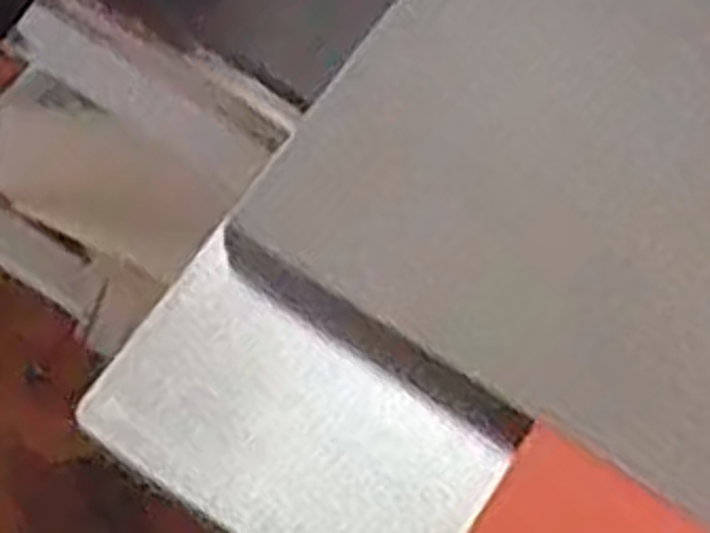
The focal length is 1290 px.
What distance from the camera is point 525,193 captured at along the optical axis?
0.625 metres

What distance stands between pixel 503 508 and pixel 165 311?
158 mm

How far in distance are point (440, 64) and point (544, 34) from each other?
2.32 inches

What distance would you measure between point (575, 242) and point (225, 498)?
22.3cm

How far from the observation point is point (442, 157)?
612mm

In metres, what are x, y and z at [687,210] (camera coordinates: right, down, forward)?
(0.159, -0.026, 0.642)

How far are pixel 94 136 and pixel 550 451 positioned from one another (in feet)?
2.604

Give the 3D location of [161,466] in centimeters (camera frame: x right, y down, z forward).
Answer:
(-7.6, 7.9, 50.4)

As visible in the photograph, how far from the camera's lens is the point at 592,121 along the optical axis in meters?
0.644

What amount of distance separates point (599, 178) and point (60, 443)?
0.965 m

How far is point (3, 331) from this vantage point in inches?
56.62

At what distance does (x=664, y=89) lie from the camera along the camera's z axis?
2.150 ft

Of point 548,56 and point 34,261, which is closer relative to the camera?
point 548,56

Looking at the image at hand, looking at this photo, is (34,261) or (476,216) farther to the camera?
(34,261)

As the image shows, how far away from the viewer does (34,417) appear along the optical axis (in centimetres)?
145.1

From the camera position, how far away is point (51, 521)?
1.450 meters

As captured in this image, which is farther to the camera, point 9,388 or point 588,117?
point 9,388

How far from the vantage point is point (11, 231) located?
1378mm

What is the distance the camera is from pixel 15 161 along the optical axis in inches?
46.56

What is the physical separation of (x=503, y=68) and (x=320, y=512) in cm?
24.2

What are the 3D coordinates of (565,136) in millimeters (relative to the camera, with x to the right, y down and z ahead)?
(100, -62, 638)
